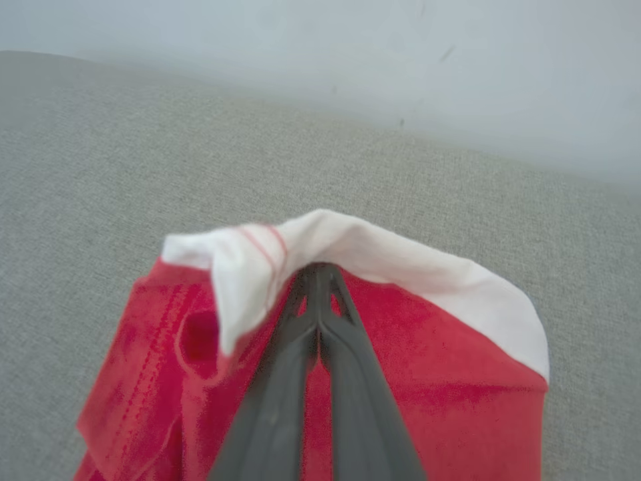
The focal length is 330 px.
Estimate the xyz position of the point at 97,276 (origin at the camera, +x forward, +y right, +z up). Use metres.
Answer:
(0.189, -0.128, -0.021)

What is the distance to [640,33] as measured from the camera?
0.27 m

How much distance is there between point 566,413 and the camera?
5.53 inches

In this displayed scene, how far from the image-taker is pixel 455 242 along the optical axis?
0.651 feet

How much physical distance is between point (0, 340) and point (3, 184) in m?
0.13

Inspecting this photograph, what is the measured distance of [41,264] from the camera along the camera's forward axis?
7.68 inches

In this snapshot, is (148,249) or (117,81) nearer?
(148,249)

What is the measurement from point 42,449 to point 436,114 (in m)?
0.44

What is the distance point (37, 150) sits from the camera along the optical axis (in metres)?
0.26

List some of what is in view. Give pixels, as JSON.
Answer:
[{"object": "red garment", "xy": [437, 374]}]

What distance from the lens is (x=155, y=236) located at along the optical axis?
0.20 m

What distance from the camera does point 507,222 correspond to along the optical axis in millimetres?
210

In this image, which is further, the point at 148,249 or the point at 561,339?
the point at 148,249

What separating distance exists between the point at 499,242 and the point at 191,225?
0.630 feet

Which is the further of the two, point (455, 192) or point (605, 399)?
point (455, 192)

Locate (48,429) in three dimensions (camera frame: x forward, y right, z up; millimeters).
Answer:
(147, -128, -89)

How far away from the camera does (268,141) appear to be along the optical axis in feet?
0.85

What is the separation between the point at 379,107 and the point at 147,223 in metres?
0.32
